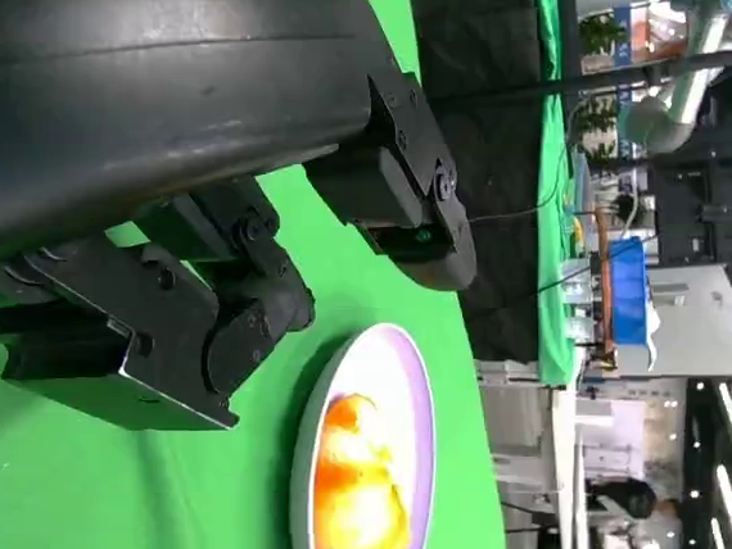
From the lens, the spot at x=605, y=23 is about 651.3 cm away.
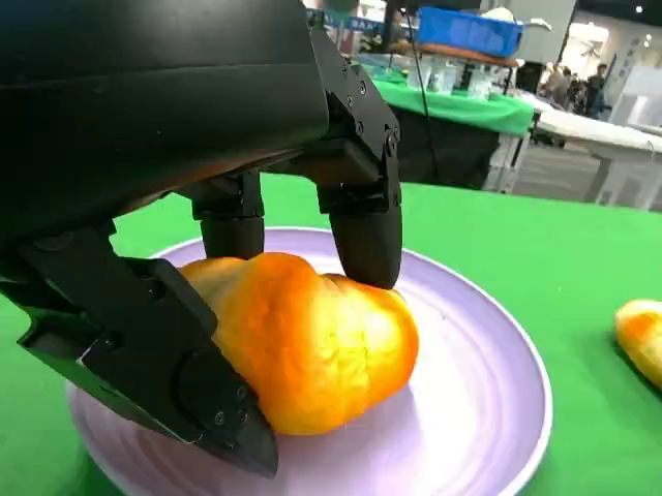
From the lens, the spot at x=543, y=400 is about 15.8 cm away.
